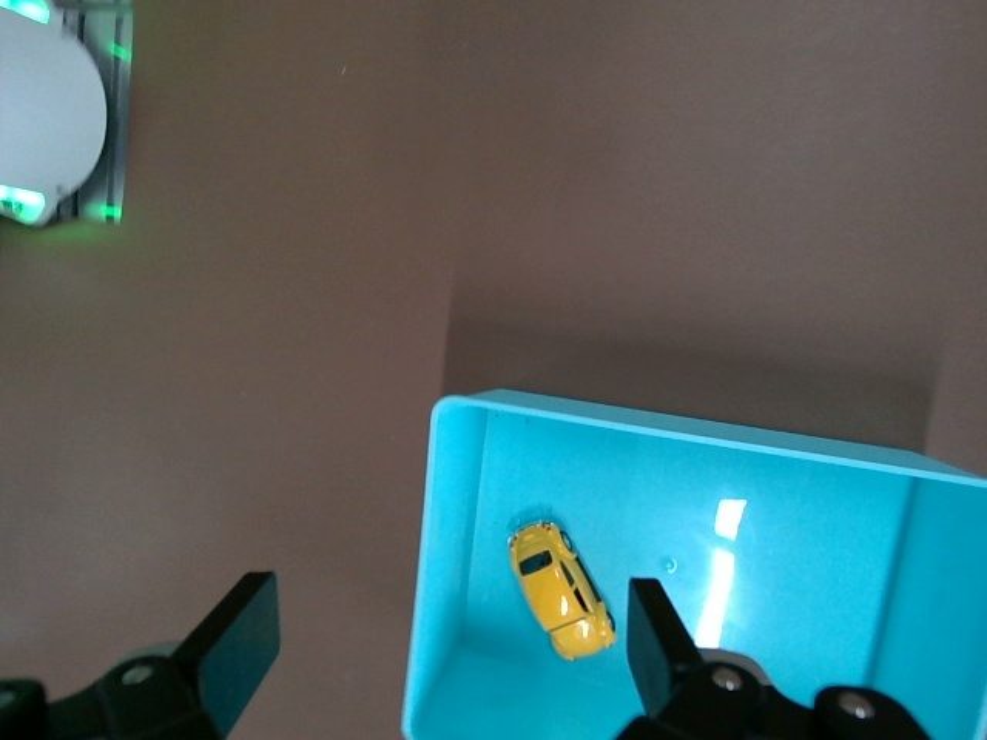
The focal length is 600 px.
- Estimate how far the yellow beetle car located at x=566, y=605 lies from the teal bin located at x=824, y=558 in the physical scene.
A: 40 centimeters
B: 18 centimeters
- B
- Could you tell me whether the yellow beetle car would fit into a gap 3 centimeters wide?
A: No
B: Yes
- A
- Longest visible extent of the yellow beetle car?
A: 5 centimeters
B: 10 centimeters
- B
